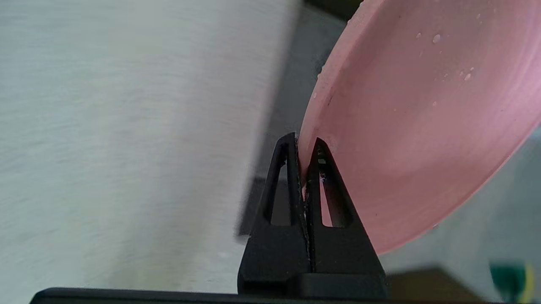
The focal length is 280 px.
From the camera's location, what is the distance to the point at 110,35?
0.880 ft

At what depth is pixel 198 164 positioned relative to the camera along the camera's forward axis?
1.182 ft

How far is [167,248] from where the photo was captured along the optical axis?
0.376m

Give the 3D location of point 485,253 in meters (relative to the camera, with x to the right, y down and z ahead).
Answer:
(0.492, 0.230, 0.622)

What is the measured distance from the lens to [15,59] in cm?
25.0

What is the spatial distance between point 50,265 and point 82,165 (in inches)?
5.03

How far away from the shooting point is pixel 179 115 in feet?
1.080

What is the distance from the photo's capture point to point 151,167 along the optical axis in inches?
13.19

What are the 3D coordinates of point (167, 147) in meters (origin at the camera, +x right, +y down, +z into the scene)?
(-0.125, -0.007, 0.336)

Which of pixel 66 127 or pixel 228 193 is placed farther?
pixel 228 193

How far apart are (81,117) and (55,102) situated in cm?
2.5

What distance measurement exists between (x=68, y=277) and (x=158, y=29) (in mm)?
309

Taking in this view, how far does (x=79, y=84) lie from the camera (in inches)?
10.89

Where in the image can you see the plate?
(422,118)

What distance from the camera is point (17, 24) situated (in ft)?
0.795

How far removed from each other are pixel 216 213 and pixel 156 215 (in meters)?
0.080

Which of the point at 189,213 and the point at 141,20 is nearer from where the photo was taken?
the point at 141,20
